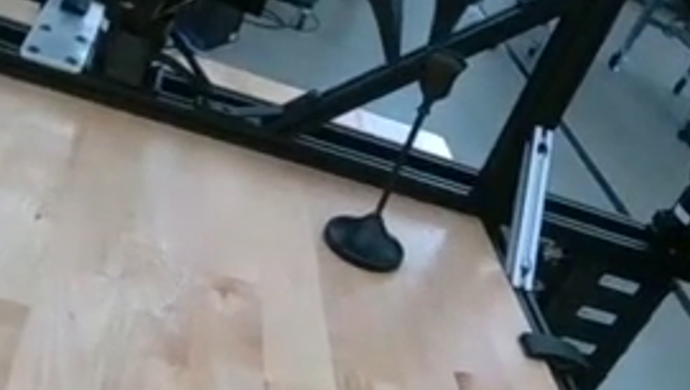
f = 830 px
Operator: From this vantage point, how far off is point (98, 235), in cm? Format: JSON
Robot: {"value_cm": 55.1}
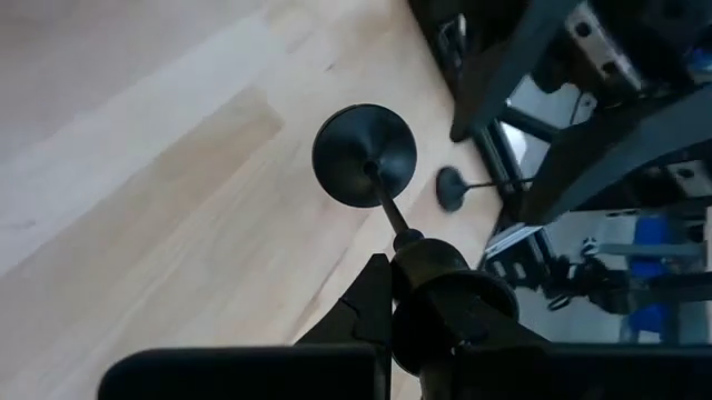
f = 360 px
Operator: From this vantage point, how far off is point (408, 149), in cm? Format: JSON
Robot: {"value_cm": 17.4}
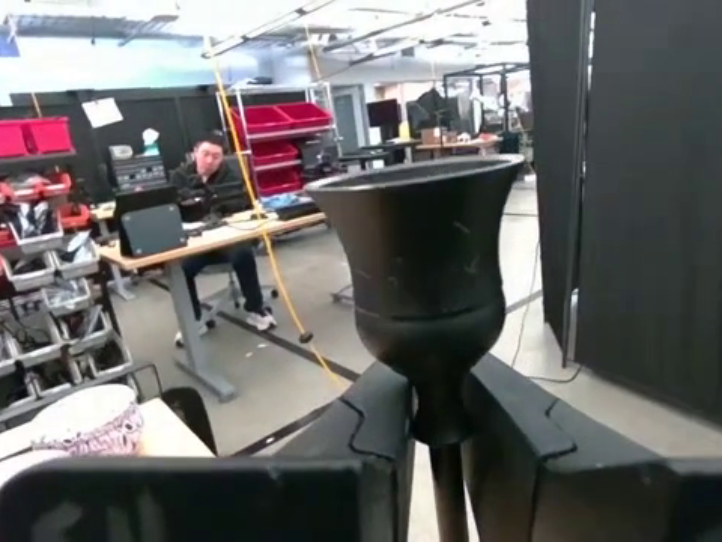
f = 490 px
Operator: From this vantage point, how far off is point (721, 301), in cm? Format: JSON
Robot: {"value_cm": 153.8}
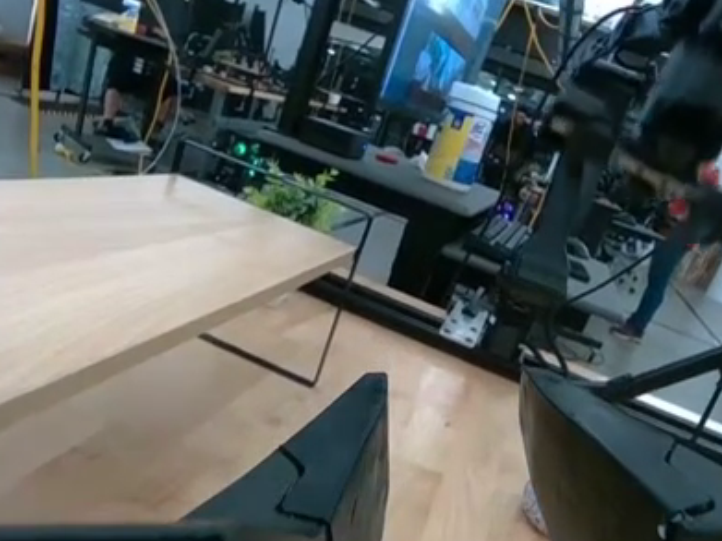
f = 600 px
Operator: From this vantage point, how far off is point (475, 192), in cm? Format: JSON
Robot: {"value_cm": 129.3}
